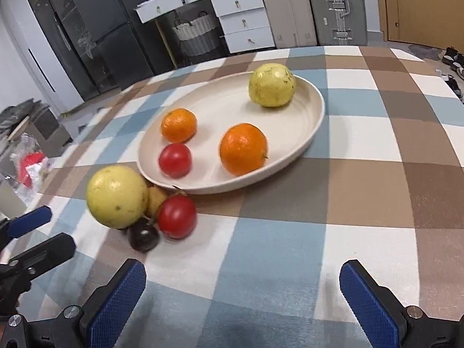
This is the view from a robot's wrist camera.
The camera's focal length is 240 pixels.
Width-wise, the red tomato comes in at 0.03 metres.
